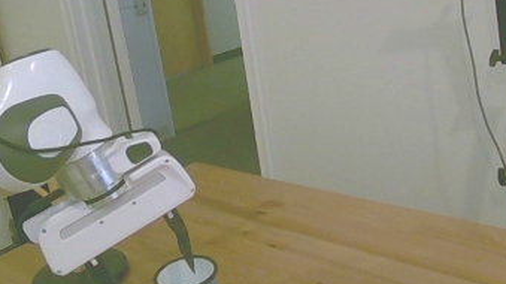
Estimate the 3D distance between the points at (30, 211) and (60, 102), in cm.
15.7
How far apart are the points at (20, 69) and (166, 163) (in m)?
0.21
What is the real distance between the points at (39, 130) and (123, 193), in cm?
16.3
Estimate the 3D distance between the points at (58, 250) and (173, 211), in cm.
14.4
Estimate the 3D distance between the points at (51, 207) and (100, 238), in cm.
7.0
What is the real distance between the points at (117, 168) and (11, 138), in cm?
14.7
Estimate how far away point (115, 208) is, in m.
0.73
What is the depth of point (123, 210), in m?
0.73
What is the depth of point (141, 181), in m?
0.74
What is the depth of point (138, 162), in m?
0.72
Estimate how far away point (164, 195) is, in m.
0.75
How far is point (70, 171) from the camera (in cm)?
68.4
